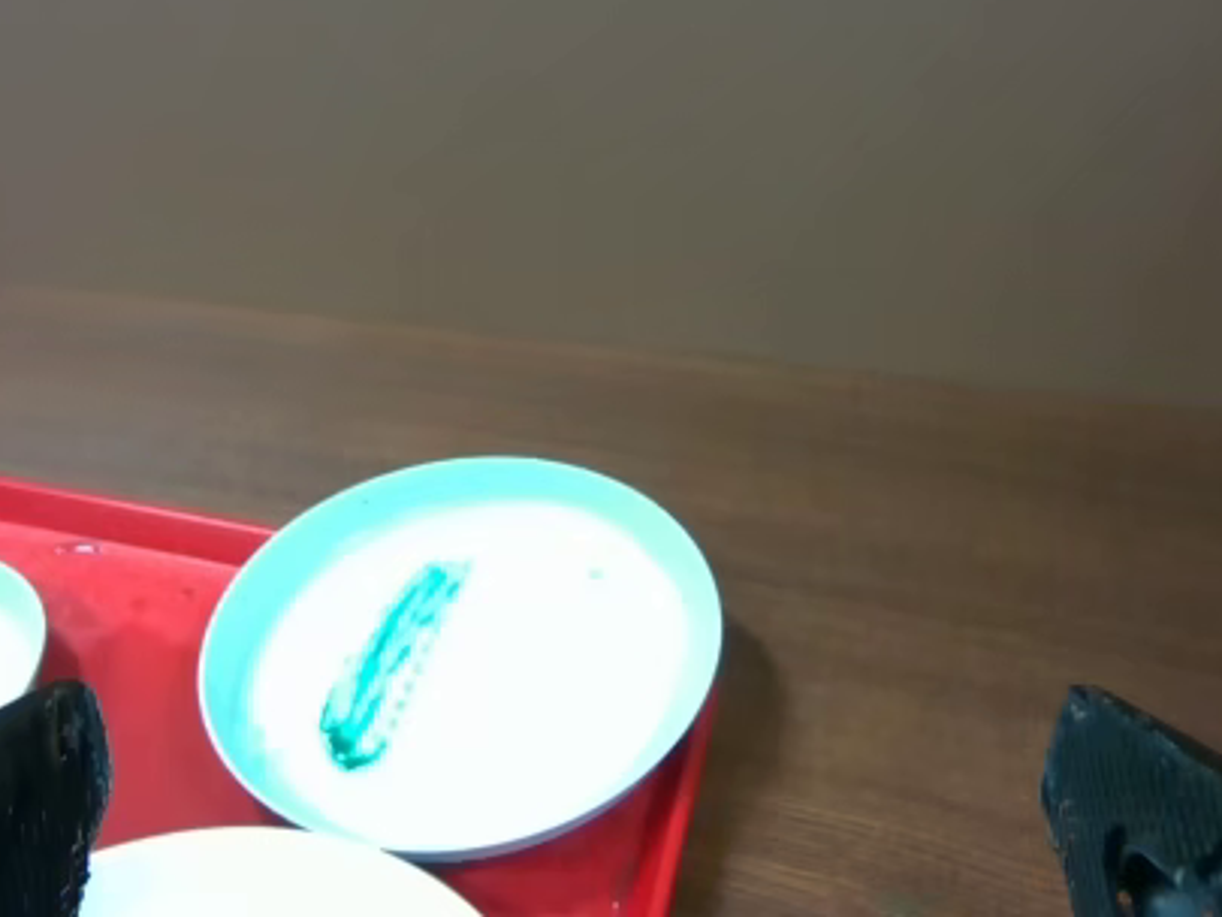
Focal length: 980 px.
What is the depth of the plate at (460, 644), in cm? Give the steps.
Real size ≈ 17.9 cm
Opposite edges: (203, 659), (716, 659)
Size in the image = 716 − 203 = 513 px
Depth = focal length × real size / size in the image = 980 × 17.9 / 513 = 34.2 cm
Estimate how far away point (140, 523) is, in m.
0.45
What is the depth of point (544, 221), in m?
0.63
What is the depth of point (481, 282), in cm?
65.9
